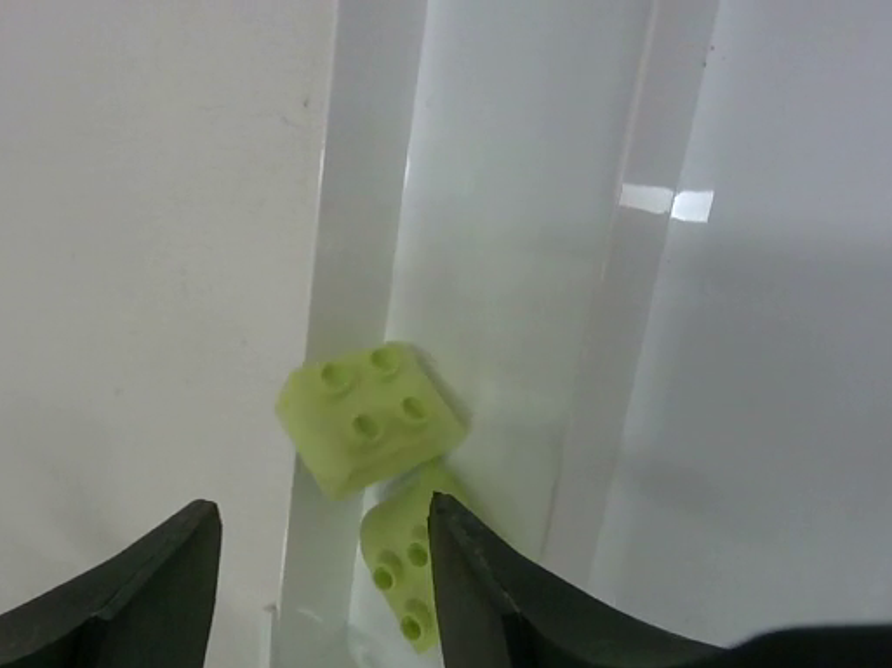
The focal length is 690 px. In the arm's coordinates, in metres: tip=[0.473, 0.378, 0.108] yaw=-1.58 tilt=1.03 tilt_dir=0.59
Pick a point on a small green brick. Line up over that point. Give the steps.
Small green brick: at (366, 416)
Spot straight below the gripper: (487, 473)
Error right in the picture ≈ -0.021 m
Error up in the picture ≈ 0.017 m
Picture right, in the arm's axes = (cos(yaw), sin(yaw)) = (cos(-1.58), sin(-1.58)) = (-0.009, -1.000)
Picture up, in the arm's axes = (-sin(yaw), cos(yaw)) = (1.000, -0.009)
Move = error right × picture right + error up × picture up = -0.021 × (-0.009, -1.000) + 0.017 × (1.000, -0.009) = (0.017, 0.021) m
Target = tip + move = (0.473, 0.378) + (0.017, 0.021) = (0.490, 0.399) m
Distance to move = √(0.017² + 0.021²) = 0.027 m
Lined up to begin with (within 0.02 m)? 0.027 ≥ 0.02, so no
